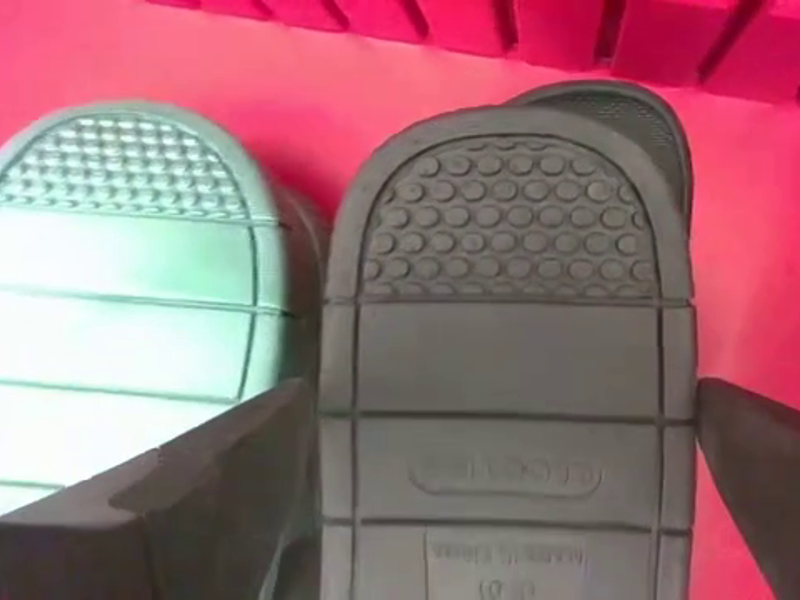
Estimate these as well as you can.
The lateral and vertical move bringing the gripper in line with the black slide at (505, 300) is 0 cm to the left and 2 cm up.
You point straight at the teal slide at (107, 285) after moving 11 cm to the left and 1 cm up.
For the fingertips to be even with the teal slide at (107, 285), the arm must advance 4 cm.
